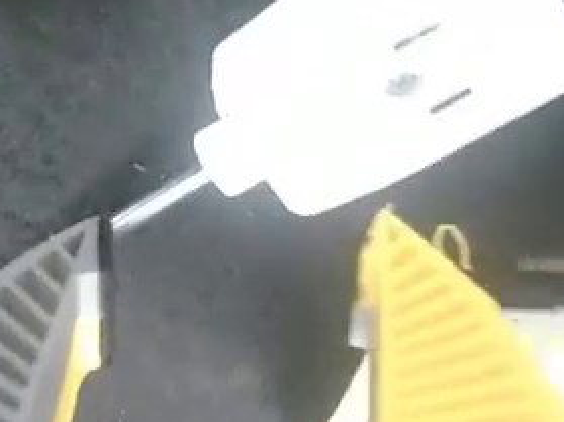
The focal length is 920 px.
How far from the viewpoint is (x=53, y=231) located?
0.167 metres

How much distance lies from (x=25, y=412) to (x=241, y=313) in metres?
0.088

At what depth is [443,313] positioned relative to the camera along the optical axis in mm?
112

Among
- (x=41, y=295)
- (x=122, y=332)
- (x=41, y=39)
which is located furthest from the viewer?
(x=122, y=332)

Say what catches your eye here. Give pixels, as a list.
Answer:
- white socket block (399,77)
- thin cord stub (158,196)

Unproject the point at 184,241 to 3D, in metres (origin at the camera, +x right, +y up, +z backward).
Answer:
(-0.018, -0.006, -0.171)

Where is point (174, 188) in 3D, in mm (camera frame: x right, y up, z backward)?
(-19, 4, -165)

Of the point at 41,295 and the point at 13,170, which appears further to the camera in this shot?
the point at 13,170

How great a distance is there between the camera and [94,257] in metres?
0.118

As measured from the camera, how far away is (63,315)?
0.358 ft

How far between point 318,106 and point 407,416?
0.048 m

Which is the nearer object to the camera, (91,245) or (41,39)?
(91,245)

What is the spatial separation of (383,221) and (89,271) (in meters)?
0.043

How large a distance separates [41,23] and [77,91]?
1.4 centimetres

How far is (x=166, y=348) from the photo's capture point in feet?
0.599

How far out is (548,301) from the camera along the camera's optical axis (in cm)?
18.4

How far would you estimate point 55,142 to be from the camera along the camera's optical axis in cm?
15.8

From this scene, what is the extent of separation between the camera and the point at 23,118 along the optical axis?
0.155 m
